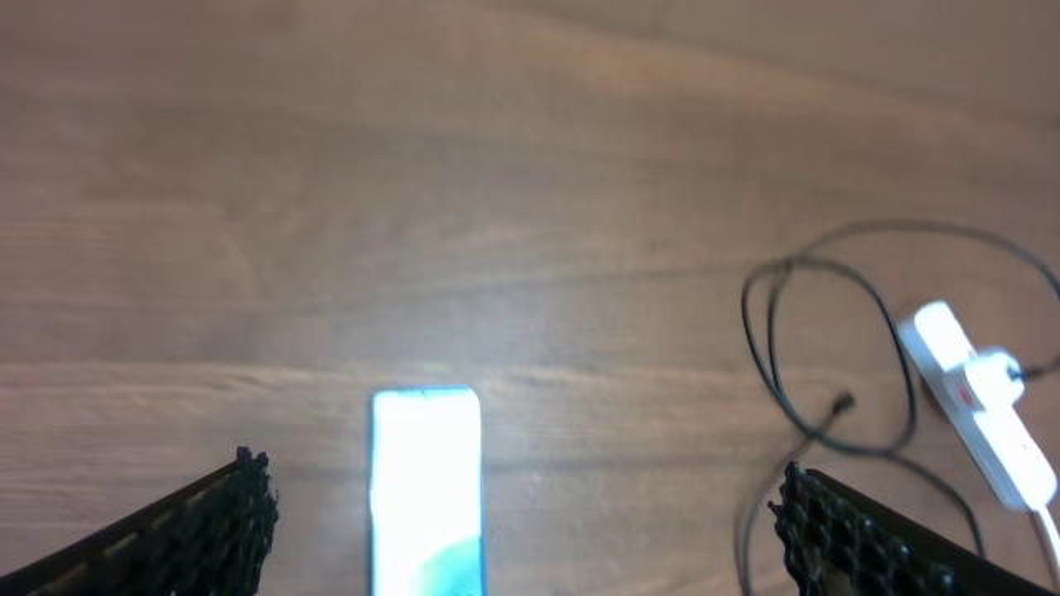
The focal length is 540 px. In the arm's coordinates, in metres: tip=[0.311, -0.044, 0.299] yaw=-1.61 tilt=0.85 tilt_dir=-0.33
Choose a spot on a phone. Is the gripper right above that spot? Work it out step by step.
Phone: pixel (424, 487)
Spot straight below the gripper: (391, 489)
Offset right in the picture ≈ 0.023 m
Offset up in the picture ≈ 0.002 m
Picture right, in the arm's axes = (cos(yaw), sin(yaw)) = (cos(-1.61), sin(-1.61)) = (-0.039, -0.999)
Picture up, in the arm's axes = (-sin(yaw), cos(yaw)) = (0.999, -0.039)
Move = offset right × picture right + offset up × picture up = 0.023 × (-0.039, -0.999) + 0.002 × (0.999, -0.039) = (0.001, -0.023) m
Target = tip + move = (0.311, -0.044) + (0.001, -0.023) = (0.312, -0.067) m
Distance to move = √(0.001² + (-0.023)²) = 0.023 m
Lined up (within 0.02 m)? 0.023 ≥ 0.02, so no
